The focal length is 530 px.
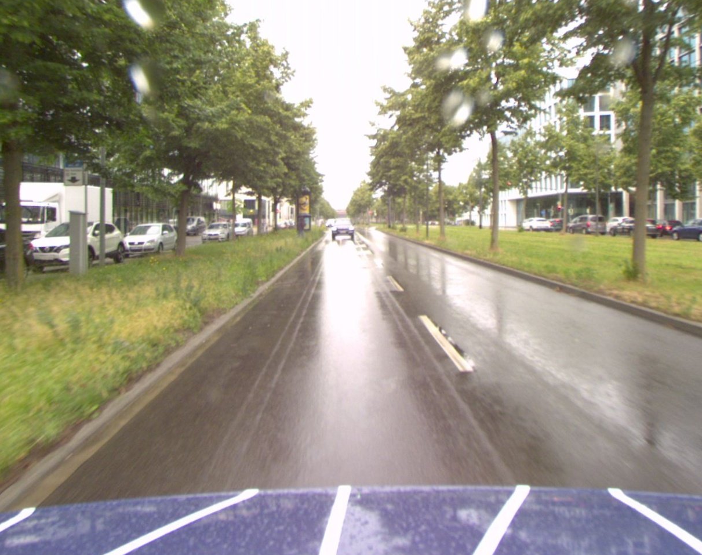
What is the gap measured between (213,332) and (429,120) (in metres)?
13.4

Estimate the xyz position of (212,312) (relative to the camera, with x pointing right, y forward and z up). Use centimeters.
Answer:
(-228, 879, -56)

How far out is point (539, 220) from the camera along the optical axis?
50.9 meters

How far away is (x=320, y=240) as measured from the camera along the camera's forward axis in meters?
39.3

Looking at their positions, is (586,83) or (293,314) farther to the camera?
(586,83)

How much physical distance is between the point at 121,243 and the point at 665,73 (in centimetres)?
1757

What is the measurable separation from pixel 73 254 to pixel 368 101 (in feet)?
41.1

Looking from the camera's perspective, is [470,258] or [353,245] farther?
[353,245]

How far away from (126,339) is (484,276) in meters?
9.41

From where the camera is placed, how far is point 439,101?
19055 mm

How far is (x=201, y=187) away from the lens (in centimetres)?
1941

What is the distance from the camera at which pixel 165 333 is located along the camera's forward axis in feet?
22.6

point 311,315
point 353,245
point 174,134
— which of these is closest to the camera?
point 311,315

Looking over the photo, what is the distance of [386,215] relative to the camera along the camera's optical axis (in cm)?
6931

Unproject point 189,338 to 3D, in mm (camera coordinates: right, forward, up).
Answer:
(-2158, 7165, -800)

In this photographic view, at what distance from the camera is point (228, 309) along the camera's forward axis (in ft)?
30.5

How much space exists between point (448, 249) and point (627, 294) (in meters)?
13.3

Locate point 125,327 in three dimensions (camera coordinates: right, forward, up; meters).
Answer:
(-2.90, 6.86, -0.62)

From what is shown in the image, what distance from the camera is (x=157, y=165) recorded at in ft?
54.3

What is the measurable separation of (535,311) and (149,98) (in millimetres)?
7703

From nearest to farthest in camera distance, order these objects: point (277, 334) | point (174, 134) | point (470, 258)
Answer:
point (277, 334) → point (174, 134) → point (470, 258)

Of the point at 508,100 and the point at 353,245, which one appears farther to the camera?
the point at 353,245

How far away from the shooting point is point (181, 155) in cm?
1941
